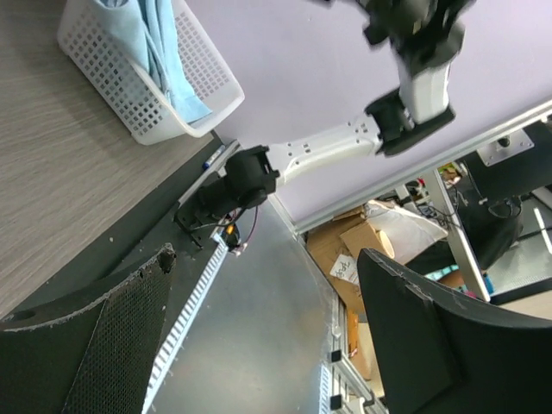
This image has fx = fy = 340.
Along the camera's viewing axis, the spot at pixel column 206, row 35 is 721 millimeters out.
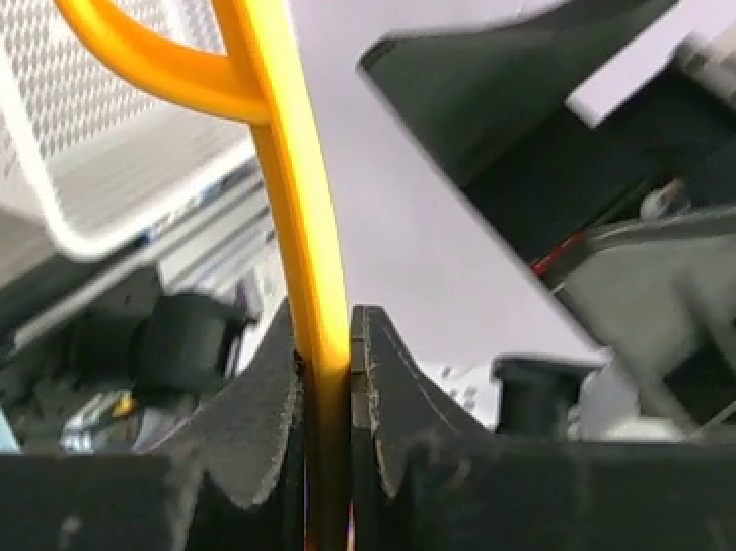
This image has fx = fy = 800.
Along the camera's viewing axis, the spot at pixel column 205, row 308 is 559 millimeters out.
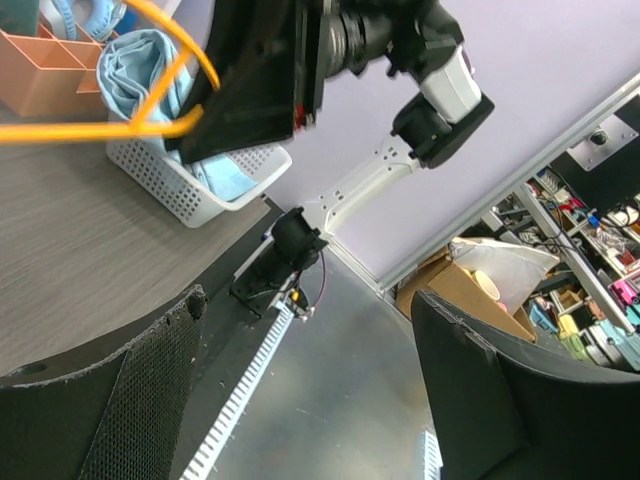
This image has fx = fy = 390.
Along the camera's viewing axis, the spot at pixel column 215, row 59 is 245 millimeters out.
